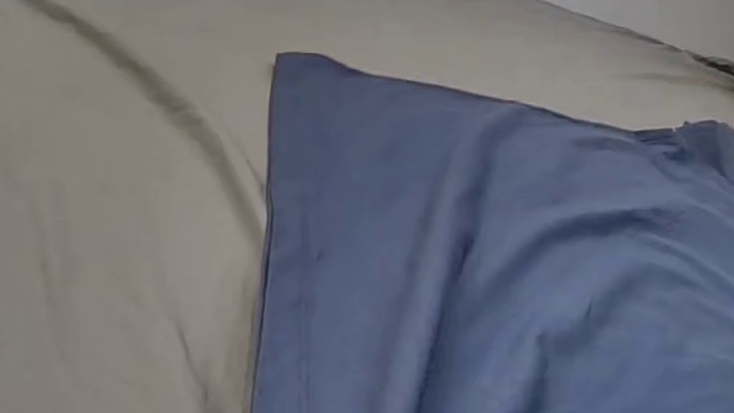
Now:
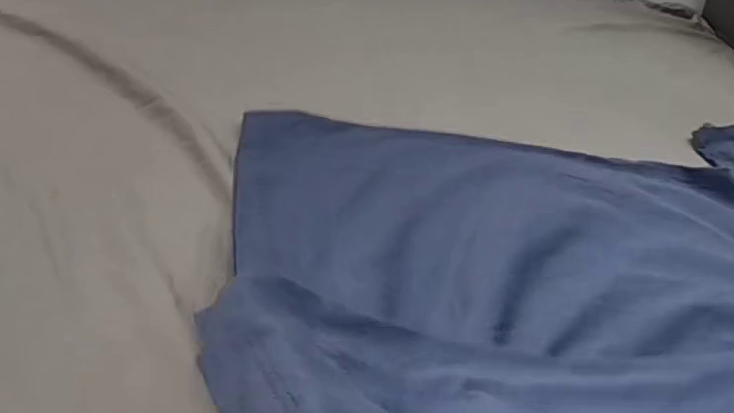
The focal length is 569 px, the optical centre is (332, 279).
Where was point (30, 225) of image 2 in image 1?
[28, 232]
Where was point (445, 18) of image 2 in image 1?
[497, 51]
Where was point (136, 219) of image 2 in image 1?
[148, 240]
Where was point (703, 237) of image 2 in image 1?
out of view
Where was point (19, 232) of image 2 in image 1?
[14, 239]
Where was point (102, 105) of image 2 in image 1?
[126, 104]
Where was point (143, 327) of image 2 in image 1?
[143, 374]
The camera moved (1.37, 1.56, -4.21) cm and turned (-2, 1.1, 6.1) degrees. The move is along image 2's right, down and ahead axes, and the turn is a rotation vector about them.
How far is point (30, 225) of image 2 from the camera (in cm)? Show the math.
In image 1: (28, 232)
Lens distortion: too large to triangulate
Depth by eye ≈ 30.8 cm
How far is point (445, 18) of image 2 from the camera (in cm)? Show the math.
In image 1: (497, 51)
Lens distortion: too large to triangulate
Depth by eye ≈ 75.7 cm
